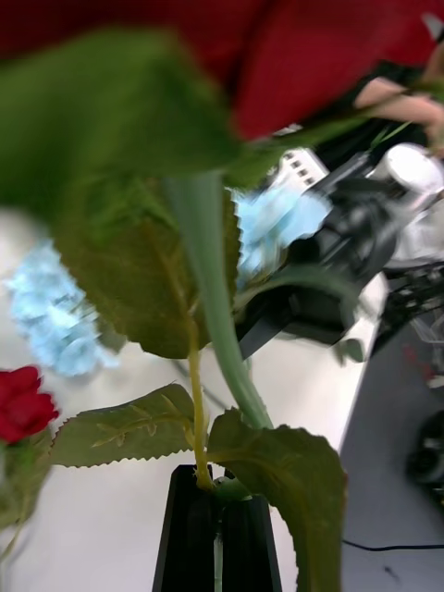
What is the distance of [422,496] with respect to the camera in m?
1.909

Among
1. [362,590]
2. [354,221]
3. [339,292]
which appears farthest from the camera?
[362,590]

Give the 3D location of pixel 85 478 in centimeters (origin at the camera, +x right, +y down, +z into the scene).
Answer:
(-13.2, 18.0, 35.3)

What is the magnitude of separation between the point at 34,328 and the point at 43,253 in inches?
3.03

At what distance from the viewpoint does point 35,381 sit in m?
0.311

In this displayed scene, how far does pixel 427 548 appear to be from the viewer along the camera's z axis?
173.0 centimetres

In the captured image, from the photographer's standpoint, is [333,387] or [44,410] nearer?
[44,410]

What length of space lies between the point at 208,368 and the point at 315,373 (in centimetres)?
23.7

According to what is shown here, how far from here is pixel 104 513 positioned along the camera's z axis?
349mm

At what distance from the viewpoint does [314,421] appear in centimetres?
59.1

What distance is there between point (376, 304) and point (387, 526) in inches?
51.94

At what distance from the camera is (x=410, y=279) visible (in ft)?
3.378

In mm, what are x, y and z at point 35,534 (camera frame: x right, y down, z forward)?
(-160, 207, 311)

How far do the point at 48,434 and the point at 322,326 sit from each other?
27.6cm

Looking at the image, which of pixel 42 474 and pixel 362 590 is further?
pixel 362 590

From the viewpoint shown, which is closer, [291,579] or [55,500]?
[55,500]

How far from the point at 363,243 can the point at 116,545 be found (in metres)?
0.361

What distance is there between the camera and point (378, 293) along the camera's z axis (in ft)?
3.185

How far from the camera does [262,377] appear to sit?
0.563 m

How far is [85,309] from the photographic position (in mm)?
376

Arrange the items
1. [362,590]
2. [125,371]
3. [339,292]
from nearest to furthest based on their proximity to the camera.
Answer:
[339,292], [125,371], [362,590]

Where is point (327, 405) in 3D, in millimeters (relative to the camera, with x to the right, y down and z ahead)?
(188, 191, 630)

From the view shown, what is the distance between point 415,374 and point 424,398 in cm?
16.8
